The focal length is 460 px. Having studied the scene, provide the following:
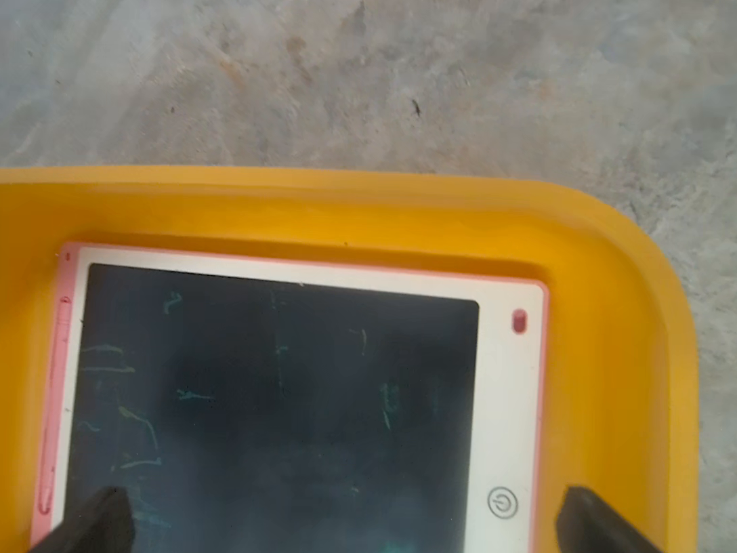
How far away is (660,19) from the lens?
0.210 meters

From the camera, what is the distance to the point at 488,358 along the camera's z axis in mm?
213

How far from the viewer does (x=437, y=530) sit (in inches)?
8.63

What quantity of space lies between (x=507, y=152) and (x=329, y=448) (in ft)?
0.529

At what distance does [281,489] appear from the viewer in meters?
0.235

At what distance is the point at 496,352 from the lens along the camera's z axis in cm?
21.3

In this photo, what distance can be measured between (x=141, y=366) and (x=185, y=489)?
0.068 meters

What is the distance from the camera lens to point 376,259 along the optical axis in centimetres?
23.1

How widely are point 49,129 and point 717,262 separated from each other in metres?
0.388

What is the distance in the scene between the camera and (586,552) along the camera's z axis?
0.090 metres

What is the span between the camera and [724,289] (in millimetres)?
201

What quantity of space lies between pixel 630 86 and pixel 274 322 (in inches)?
7.96

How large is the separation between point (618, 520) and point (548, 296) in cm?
13.3

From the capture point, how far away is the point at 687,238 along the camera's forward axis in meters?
0.204

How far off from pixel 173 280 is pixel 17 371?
0.109 meters

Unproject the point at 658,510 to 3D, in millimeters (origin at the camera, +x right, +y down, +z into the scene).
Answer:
(93, 70, 154)

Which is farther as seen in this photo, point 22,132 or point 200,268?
point 22,132

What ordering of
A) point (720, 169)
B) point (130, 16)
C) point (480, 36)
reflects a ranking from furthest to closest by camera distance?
point (130, 16) > point (480, 36) > point (720, 169)

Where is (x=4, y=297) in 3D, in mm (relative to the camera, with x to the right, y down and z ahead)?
(-212, 11, 259)

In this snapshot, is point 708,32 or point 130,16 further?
point 130,16

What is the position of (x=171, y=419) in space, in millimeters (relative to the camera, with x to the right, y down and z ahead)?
(-109, 73, 253)

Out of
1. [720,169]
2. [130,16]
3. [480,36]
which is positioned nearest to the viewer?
[720,169]

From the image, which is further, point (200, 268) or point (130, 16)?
point (130, 16)
